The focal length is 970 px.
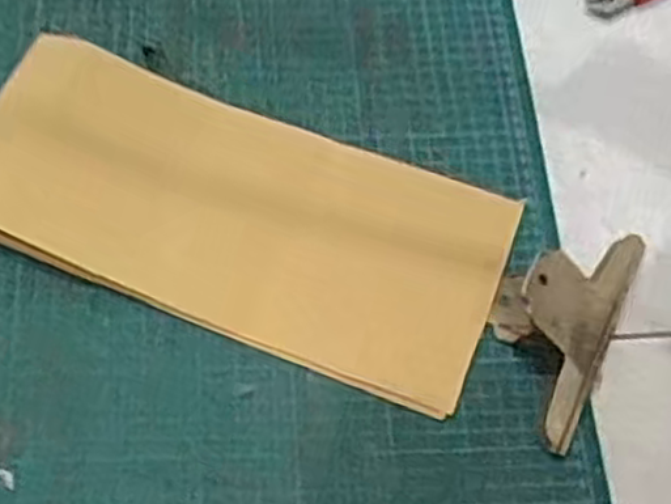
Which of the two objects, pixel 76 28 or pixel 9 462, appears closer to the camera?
pixel 9 462

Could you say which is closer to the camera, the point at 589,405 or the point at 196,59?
the point at 589,405

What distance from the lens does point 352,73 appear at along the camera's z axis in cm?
61.7

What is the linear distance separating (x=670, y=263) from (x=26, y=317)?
36.4 cm

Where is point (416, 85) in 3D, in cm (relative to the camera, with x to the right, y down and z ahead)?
(5.0, -10.3, 61.8)

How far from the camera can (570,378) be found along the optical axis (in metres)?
0.524

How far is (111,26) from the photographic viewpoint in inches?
24.63

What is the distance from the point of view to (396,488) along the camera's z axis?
19.57 inches

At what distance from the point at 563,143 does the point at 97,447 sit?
1.092 feet

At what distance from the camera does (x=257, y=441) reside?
1.637ft

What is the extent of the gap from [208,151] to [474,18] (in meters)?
0.197

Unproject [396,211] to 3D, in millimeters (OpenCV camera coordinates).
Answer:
(35, -23, 575)

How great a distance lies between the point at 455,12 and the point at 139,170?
23.1 centimetres

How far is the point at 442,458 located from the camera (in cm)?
50.7

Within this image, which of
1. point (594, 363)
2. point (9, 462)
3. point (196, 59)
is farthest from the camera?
point (196, 59)

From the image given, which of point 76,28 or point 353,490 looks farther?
point 76,28

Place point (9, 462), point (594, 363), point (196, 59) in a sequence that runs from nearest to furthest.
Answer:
point (9, 462)
point (594, 363)
point (196, 59)

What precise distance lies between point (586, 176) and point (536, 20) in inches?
4.54

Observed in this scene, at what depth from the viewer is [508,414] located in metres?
0.520

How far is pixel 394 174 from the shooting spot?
1.912ft

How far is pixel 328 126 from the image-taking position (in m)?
0.607

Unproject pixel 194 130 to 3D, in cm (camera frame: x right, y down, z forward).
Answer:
(-8.4, -7.2, 57.2)

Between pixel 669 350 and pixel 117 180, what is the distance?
0.328 metres
